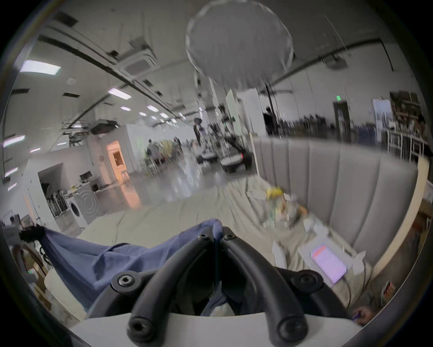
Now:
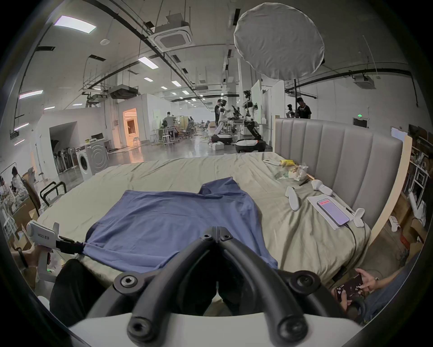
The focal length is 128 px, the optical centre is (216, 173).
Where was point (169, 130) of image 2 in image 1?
[154, 159]
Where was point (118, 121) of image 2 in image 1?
[104, 157]
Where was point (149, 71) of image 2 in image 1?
[123, 101]
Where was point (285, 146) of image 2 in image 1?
[269, 170]
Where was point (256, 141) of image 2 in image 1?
[241, 157]
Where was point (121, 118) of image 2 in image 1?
[106, 153]
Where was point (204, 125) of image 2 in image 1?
[190, 144]
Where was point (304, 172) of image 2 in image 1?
[294, 207]
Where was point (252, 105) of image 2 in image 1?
[229, 119]
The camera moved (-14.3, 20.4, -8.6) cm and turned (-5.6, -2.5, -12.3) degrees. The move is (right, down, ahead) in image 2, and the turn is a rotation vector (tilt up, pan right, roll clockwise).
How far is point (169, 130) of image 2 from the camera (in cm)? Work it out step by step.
Same point in image 1: (154, 159)
Lens distortion: too large to triangulate
Depth by eye ≈ 570.8 cm
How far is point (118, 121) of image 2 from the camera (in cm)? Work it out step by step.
Same point in image 1: (104, 157)
Lens distortion: too large to triangulate
Depth by eye ≈ 596.1 cm
